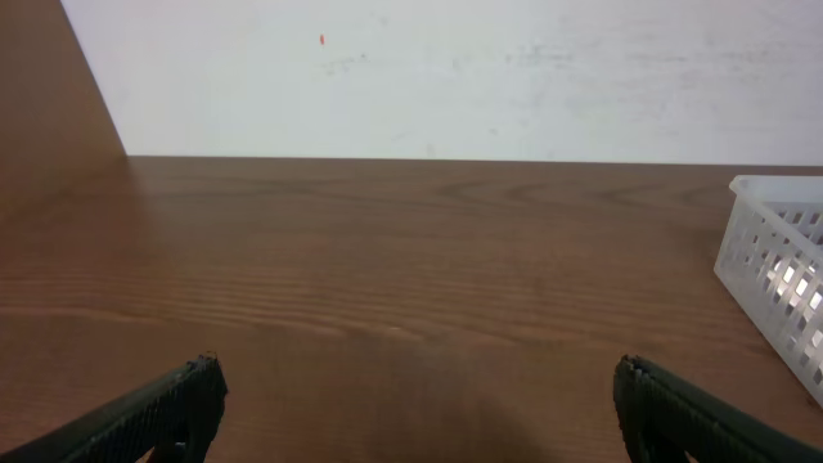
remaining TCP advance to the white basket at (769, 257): 18.9 centimeters.
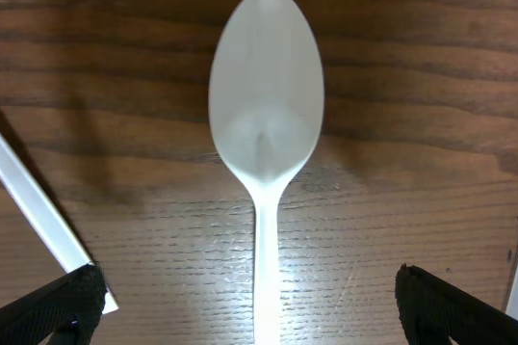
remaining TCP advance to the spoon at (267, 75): 3.1 centimeters.
